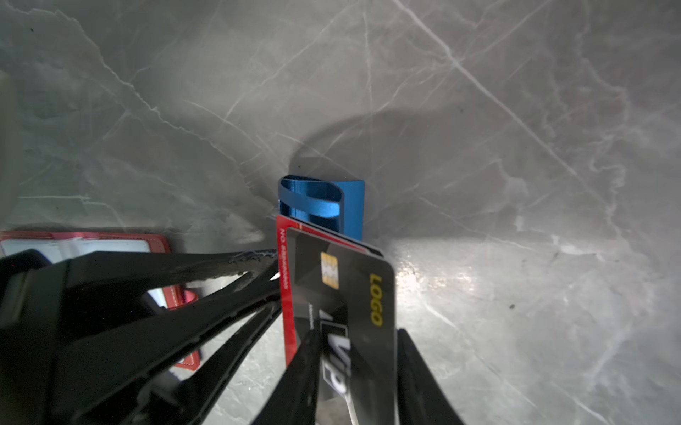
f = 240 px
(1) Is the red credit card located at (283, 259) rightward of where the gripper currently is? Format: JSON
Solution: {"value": false}
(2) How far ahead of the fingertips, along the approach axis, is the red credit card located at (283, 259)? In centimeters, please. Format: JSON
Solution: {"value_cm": 2}
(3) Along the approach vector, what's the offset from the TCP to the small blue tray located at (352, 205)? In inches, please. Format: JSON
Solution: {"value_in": 2}
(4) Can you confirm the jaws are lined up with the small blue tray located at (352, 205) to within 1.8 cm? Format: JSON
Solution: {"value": false}
